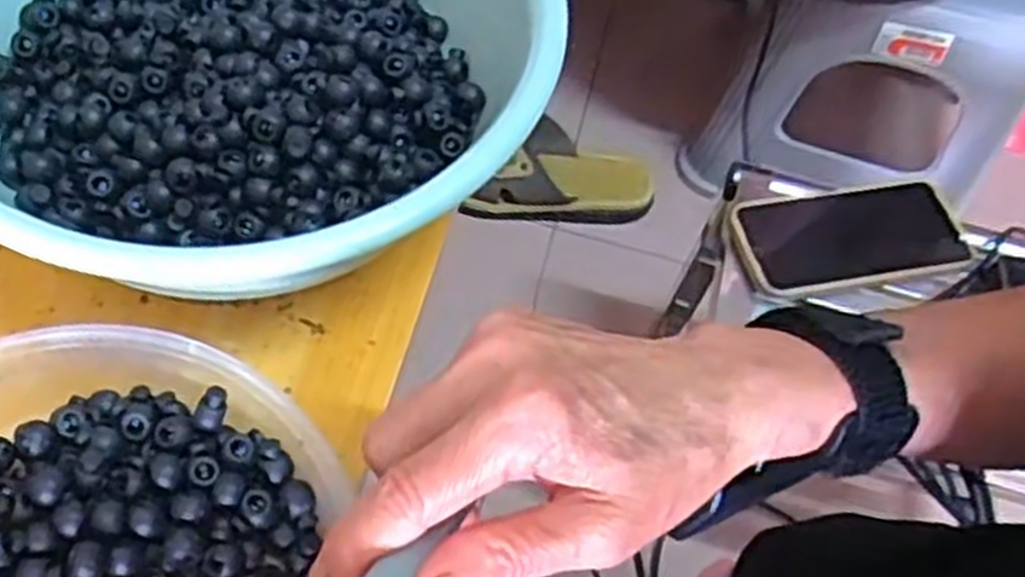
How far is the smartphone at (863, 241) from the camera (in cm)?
70.7
